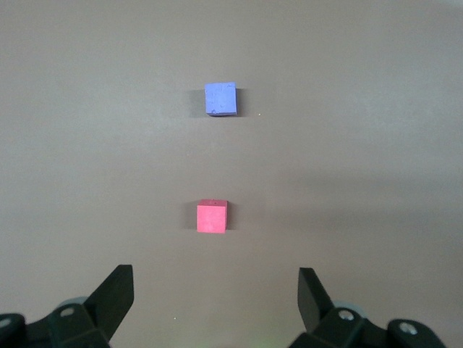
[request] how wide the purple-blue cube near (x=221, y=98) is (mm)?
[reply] 64 mm
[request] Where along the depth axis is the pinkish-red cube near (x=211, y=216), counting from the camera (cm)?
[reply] 59.3 cm
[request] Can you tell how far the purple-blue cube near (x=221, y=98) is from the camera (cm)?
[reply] 56.3 cm
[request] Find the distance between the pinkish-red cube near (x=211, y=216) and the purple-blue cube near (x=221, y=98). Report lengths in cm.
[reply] 24.2 cm
